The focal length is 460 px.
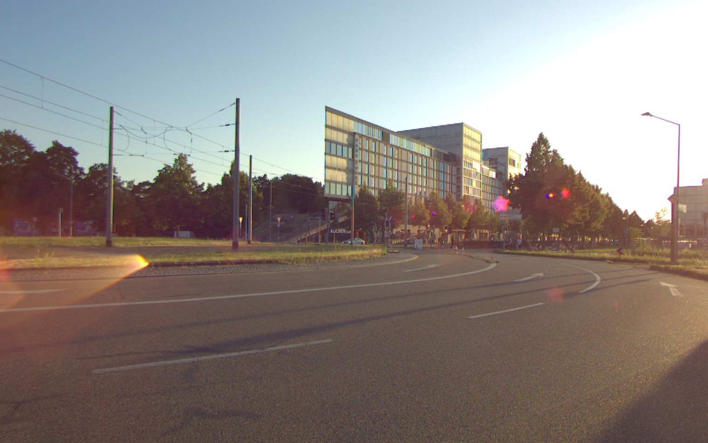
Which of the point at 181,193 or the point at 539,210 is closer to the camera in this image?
the point at 539,210

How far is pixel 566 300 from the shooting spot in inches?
394

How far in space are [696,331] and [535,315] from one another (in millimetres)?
2397

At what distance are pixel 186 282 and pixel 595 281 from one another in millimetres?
12119

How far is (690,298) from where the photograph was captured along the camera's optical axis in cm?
1123

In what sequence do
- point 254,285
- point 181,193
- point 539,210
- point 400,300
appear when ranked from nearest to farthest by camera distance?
point 400,300, point 254,285, point 539,210, point 181,193

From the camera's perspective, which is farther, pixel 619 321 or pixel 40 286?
pixel 40 286

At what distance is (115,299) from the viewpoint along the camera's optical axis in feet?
27.5

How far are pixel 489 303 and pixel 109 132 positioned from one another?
2807 cm

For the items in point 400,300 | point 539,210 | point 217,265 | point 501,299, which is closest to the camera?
point 400,300

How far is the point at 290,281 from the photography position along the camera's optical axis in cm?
1154

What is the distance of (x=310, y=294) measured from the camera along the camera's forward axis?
959 centimetres

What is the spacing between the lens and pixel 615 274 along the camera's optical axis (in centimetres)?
1759

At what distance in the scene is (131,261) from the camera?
1424 cm

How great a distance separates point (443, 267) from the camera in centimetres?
1770

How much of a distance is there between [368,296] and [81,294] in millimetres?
5675

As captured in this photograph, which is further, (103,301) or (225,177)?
(225,177)

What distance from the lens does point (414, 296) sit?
9.94 metres

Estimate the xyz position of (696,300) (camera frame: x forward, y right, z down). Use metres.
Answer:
(10.73, 7.94, 1.76)

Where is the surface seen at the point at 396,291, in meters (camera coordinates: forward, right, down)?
(10.54, 0.97, 1.54)

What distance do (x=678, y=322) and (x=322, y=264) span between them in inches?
445

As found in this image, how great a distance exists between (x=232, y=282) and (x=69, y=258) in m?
8.41

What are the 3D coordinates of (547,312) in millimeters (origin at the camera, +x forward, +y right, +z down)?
(8481, 3561, 1608)
